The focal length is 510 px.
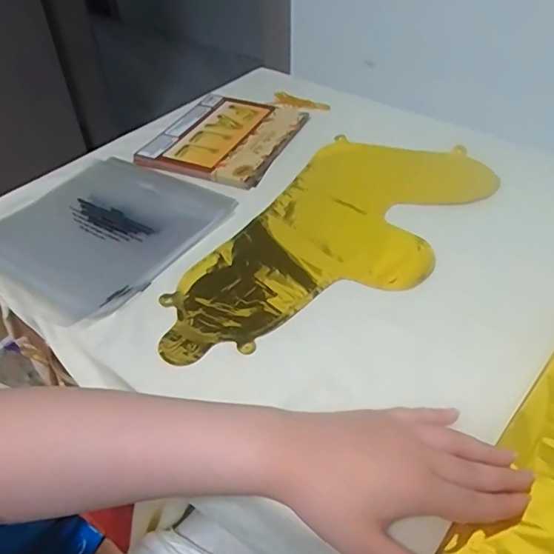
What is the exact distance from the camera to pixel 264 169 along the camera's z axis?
64.1cm

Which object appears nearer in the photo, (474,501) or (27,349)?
(474,501)

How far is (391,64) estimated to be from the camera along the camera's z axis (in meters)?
1.066

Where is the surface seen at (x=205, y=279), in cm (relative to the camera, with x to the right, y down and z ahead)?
(-6.9, 0.3, 49.3)

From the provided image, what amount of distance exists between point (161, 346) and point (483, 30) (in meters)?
1.017

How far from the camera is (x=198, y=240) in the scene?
538 millimetres

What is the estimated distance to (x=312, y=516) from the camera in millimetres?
315

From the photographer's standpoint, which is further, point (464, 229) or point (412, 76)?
point (412, 76)

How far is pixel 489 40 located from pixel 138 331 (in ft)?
3.366

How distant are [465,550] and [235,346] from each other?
224 mm

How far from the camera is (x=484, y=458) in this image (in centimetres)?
34.5

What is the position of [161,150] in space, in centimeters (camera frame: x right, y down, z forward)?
(-15.3, -16.8, 67.6)

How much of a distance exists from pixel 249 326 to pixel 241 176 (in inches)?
9.37

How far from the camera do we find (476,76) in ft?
3.648

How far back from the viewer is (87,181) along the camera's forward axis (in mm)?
624

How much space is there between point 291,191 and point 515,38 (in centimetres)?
79.9

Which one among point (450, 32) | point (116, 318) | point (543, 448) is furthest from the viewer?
point (450, 32)

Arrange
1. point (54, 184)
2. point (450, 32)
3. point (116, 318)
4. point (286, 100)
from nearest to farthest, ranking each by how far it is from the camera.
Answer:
point (116, 318), point (54, 184), point (286, 100), point (450, 32)

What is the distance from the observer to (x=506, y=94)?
112.3cm

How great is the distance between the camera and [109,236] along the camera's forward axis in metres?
0.541

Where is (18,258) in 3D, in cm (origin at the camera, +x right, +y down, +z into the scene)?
(-26.3, -1.8, 51.7)

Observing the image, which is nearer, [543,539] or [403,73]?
[543,539]

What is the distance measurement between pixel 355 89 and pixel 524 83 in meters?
0.383
